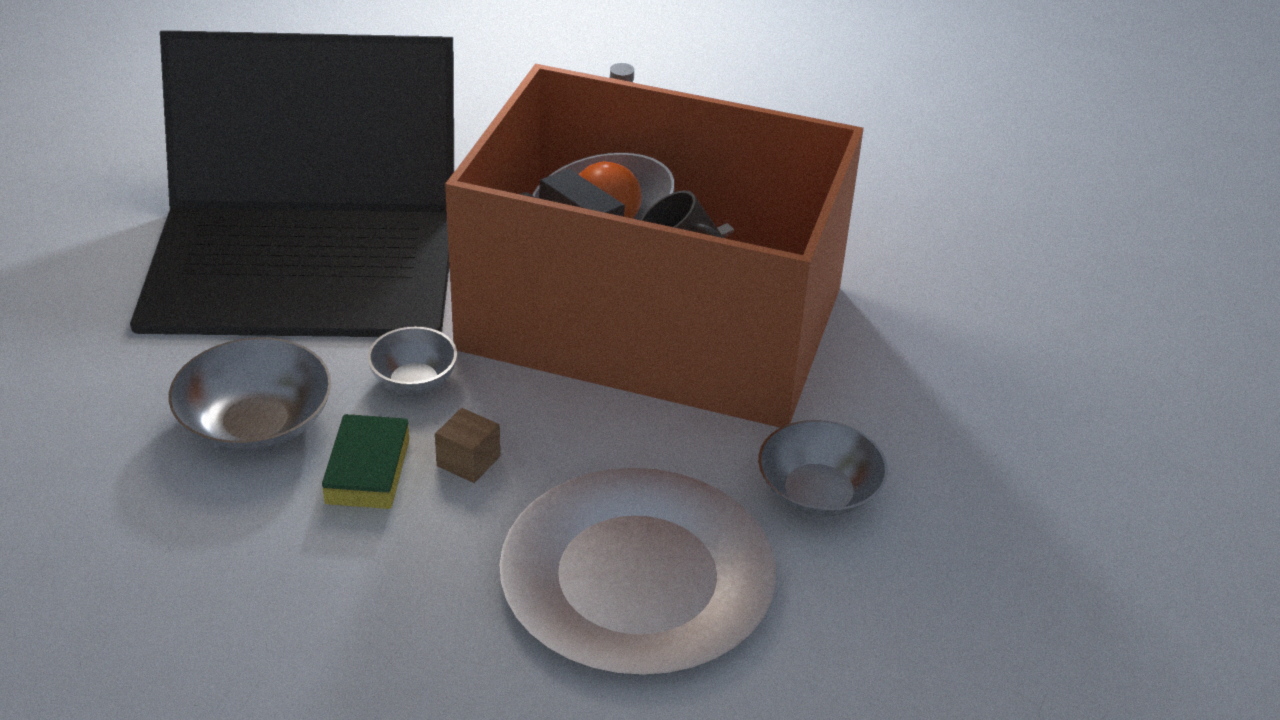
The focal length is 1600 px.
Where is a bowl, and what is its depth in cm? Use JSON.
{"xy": [412, 360], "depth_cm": 174.5}
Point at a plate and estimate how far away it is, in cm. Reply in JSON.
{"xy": [638, 571], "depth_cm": 152.5}
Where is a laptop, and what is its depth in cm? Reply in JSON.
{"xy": [302, 185], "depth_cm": 193.3}
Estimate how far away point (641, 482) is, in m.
1.604
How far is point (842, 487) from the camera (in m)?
1.622
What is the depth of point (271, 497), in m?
1.588
